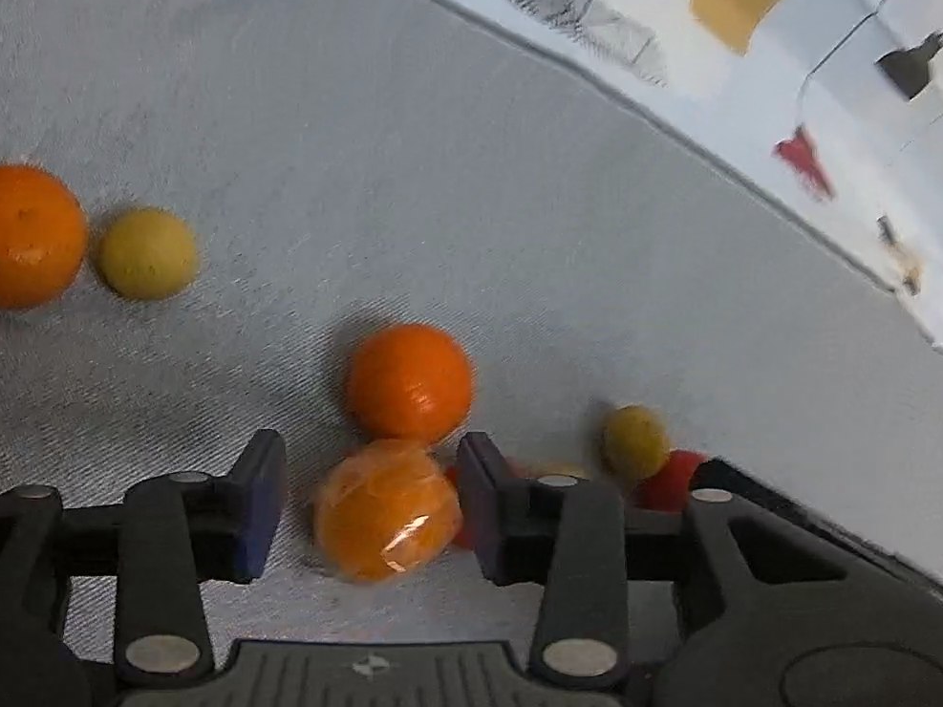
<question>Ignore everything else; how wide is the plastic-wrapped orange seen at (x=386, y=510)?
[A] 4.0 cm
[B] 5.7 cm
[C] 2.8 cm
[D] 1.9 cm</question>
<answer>[A] 4.0 cm</answer>
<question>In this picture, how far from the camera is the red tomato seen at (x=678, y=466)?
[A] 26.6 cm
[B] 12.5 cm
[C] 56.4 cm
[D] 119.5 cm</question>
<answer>[A] 26.6 cm</answer>
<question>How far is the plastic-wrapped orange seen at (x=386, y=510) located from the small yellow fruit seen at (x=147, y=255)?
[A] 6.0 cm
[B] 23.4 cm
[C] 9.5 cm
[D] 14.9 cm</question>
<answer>[C] 9.5 cm</answer>
